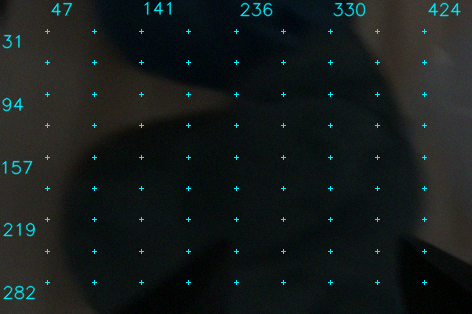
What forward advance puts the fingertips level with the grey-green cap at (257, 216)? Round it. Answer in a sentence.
The along-axis distance from the fingertips to the grey-green cap at (257, 216) works out to 12 cm.
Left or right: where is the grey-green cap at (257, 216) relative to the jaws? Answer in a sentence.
The grey-green cap at (257, 216) is positioned to the gripper's left.
